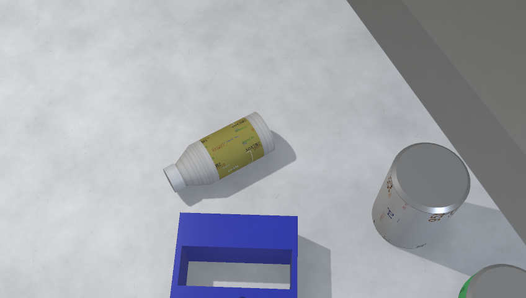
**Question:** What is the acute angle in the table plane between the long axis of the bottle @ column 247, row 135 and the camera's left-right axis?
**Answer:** 31°

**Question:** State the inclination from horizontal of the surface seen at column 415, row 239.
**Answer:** 90°

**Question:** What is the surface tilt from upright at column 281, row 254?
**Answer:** 0°

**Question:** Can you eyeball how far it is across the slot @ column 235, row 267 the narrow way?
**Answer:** 0.04 meters

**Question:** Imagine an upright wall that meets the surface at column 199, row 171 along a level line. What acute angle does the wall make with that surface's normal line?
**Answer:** 50°

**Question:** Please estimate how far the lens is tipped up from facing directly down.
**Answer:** 29°

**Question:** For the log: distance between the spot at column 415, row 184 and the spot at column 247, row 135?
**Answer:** 0.19 meters

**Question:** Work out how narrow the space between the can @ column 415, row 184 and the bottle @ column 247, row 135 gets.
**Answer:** 0.13 meters

